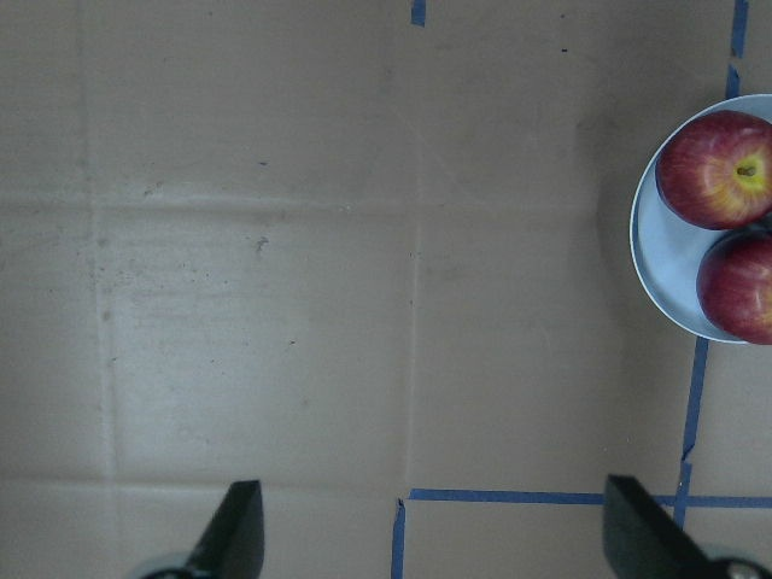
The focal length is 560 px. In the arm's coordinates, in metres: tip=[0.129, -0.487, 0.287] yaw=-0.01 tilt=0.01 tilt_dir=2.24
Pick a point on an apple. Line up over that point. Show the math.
Apple: at (714, 165)
Where the gripper would land: (407, 325)
Error right in the picture ~ 0.196 m
Error up in the picture ~ 0.110 m
Picture right, in the arm's axes = (cos(yaw), sin(yaw)) = (cos(-0.01), sin(-0.01)) = (1.000, -0.010)
Picture up, in the arm's axes = (-sin(yaw), cos(yaw)) = (0.010, 1.000)
Move = error right * picture right + error up * picture up = 0.196 * (1.000, -0.010) + 0.110 * (0.010, 1.000) = (0.197, 0.108) m
New position = tip + move = (0.129, -0.487) + (0.197, 0.108) = (0.326, -0.379) m
Length of the move = sqrt(0.197**2 + 0.108**2) = 0.225 m
Lined up to begin with (within 0.02 m)? 0.225 >= 0.02, so no
